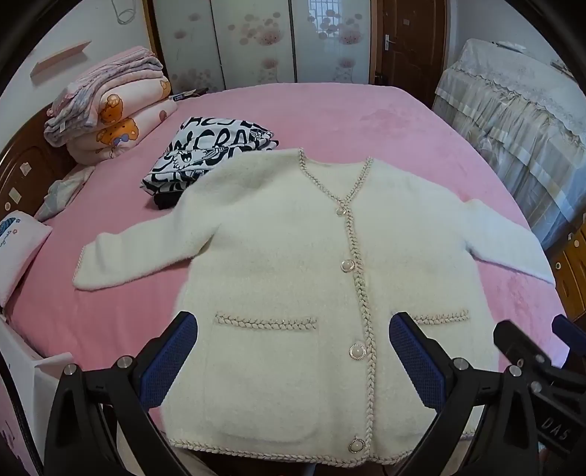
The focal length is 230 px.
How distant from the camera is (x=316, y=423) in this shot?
0.692 ft

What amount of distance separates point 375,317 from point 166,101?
1.580m

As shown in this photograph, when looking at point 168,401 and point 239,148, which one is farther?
point 239,148

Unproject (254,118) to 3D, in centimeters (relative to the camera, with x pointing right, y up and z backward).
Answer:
(-15.7, 49.9, -85.3)

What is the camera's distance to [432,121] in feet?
2.575

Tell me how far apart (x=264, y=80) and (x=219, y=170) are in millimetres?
1934

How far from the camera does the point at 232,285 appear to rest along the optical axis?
345 mm

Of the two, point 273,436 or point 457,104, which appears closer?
point 273,436

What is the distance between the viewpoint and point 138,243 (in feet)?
1.368

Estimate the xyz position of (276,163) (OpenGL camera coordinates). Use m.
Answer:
(-0.037, 0.170, -0.501)

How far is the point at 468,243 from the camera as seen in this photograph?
0.358m

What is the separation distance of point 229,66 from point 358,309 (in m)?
2.352

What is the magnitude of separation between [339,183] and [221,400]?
1.539ft

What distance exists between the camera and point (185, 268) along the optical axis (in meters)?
0.376

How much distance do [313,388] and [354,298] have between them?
0.140 m

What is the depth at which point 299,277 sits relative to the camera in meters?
0.345

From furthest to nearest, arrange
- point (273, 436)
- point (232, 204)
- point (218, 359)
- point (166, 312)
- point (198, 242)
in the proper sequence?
point (232, 204) > point (198, 242) > point (166, 312) > point (218, 359) > point (273, 436)

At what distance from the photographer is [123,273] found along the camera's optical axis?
36.8cm

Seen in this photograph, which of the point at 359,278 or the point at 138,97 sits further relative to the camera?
the point at 138,97

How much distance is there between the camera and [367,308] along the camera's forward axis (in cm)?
29.9

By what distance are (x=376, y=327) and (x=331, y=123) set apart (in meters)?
0.729

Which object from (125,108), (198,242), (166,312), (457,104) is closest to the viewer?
(166,312)

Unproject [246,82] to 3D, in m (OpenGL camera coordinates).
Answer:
(-0.448, 1.537, -1.829)
